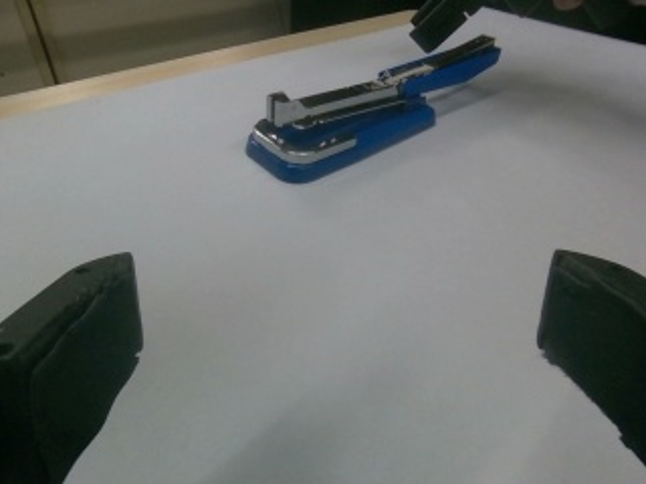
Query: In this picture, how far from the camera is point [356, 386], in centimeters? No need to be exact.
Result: Approx. 16 cm.
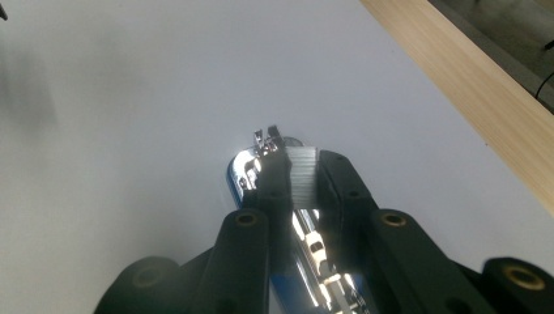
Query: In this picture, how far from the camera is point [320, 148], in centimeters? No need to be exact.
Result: Approx. 21 cm.
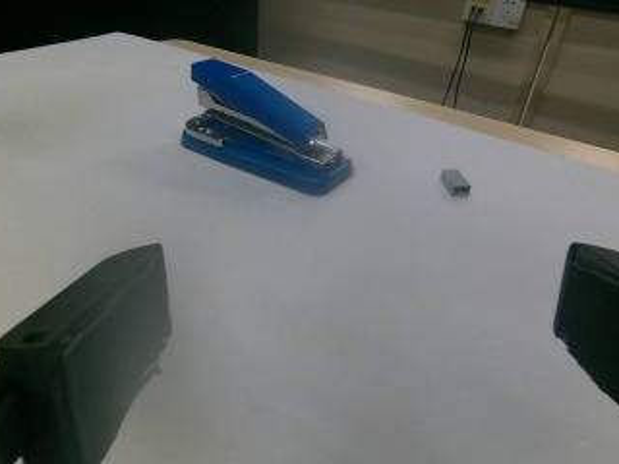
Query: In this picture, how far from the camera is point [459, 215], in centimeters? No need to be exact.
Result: Approx. 27 cm.
